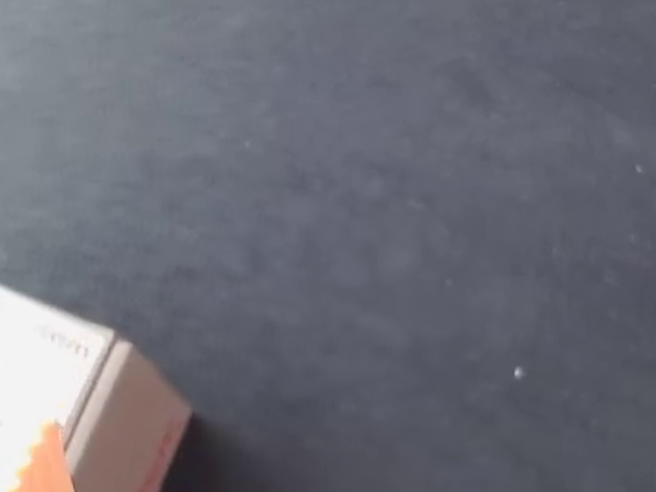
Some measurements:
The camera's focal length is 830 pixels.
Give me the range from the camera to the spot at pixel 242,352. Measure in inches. 14.4 in, roughly.
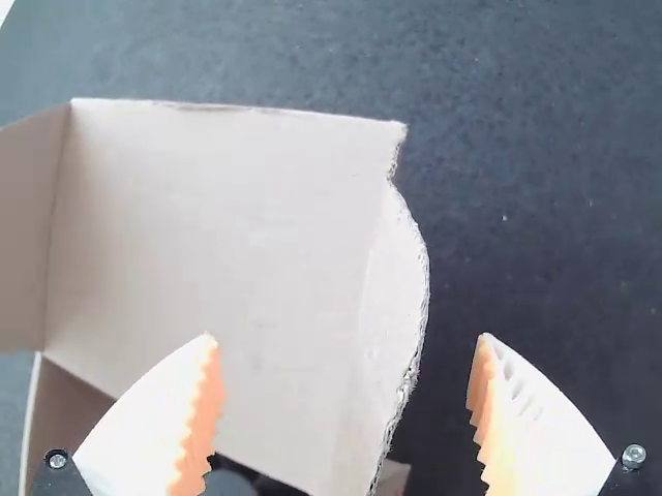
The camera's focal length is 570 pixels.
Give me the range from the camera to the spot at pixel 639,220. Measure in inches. 9.5 in, roughly.
